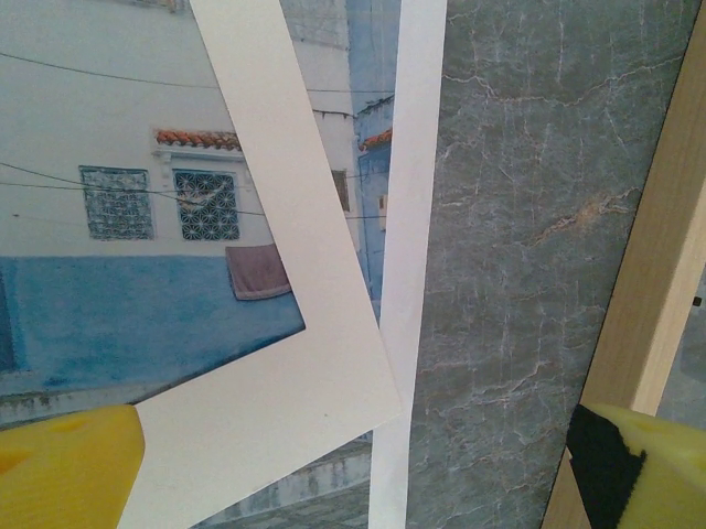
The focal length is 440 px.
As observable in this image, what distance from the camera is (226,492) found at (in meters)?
0.151

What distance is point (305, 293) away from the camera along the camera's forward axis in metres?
0.147

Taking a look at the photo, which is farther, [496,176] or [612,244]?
[612,244]

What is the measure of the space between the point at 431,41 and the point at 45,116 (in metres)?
0.118

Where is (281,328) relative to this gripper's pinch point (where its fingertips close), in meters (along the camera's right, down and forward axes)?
(-0.023, -0.013, 0.053)

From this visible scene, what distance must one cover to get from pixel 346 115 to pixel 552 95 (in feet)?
0.297

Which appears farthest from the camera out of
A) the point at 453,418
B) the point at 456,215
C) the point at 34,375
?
the point at 453,418

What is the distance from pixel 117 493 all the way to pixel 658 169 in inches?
9.38

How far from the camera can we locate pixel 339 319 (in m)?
0.154

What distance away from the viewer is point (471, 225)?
6.73 inches

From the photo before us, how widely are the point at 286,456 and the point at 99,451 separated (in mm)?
87

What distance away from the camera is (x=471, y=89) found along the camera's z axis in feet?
0.521

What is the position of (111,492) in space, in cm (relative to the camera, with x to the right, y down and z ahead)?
(-4.6, 4.5, 8.5)

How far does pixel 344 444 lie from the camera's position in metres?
0.165

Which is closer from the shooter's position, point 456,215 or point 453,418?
point 456,215

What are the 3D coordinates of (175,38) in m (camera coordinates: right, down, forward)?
(-0.047, -0.063, 0.118)

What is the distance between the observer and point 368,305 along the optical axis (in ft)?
0.516

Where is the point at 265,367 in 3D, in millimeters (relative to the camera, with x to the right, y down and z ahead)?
(-28, 35, 147)

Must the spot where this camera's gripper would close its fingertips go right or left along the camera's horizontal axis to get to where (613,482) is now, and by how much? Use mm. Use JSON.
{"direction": "right", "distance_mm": 47}

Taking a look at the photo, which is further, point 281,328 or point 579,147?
point 579,147

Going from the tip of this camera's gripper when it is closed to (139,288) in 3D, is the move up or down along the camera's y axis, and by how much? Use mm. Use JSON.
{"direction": "up", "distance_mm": 28}

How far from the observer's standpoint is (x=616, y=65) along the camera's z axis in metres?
0.182

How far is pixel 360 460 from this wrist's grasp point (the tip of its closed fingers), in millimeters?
87

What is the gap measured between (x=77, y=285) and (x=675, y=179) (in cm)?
23.7

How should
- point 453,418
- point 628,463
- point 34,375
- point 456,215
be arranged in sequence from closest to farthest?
point 628,463 < point 34,375 < point 456,215 < point 453,418

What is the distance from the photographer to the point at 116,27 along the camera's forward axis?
0.113 meters

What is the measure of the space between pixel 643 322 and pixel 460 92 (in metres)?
0.134
